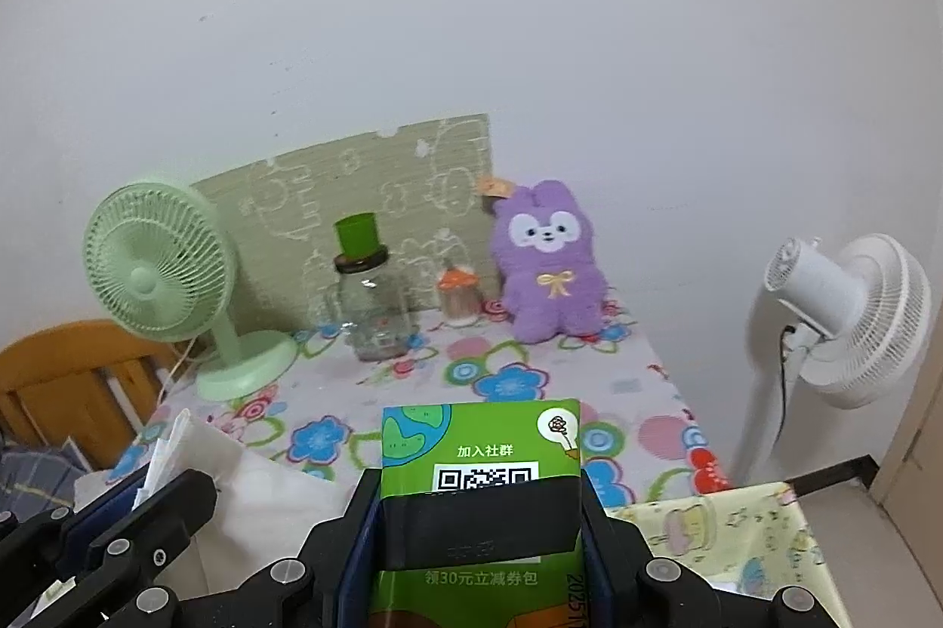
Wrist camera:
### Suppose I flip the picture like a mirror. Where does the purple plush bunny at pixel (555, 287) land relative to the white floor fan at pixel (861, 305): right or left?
right

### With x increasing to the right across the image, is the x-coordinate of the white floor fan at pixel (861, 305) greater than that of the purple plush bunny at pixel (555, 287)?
yes

